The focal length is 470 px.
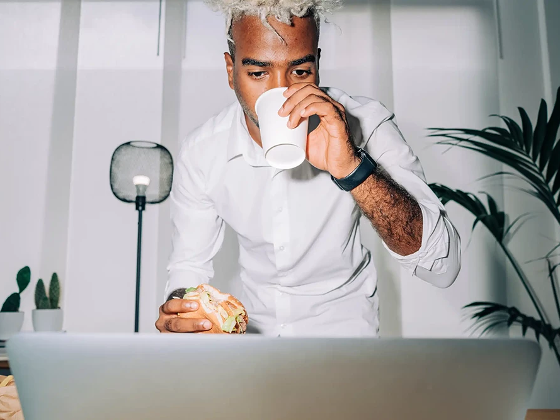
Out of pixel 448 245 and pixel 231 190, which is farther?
pixel 231 190

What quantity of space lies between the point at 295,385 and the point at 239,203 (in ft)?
3.43

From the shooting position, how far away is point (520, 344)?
339mm

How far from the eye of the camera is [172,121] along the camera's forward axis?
271 cm

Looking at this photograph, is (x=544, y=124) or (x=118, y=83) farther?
(x=118, y=83)

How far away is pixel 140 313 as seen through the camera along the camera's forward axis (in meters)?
2.63

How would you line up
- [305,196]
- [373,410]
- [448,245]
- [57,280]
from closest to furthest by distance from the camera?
[373,410], [448,245], [305,196], [57,280]

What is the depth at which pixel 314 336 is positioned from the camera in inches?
13.3

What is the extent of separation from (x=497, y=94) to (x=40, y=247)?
9.09 ft

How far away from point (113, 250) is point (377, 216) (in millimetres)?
2093

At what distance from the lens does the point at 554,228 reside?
8.58 feet

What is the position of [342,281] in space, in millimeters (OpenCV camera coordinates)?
(167, 189, 1251)

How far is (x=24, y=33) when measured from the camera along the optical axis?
111 inches

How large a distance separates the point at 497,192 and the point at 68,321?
8.29ft

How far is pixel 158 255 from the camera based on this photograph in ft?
8.57

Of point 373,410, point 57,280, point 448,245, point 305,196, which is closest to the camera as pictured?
point 373,410

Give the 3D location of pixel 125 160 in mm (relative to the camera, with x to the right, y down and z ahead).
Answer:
(-775, -249, 2327)

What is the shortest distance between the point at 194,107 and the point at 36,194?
1058mm

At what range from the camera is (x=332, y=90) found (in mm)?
1382

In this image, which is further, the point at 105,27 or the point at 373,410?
the point at 105,27

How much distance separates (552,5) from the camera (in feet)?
8.94

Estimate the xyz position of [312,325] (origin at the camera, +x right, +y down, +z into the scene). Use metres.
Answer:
(0.08, 0.30, 1.23)

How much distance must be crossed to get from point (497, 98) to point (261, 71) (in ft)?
6.72
